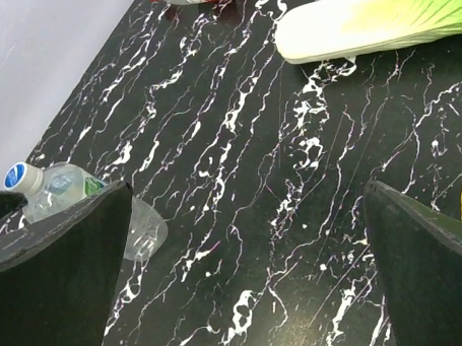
Q1. Which way is the blue-white label seen at (16,173) from the gripper, left or right?
A1. Left.

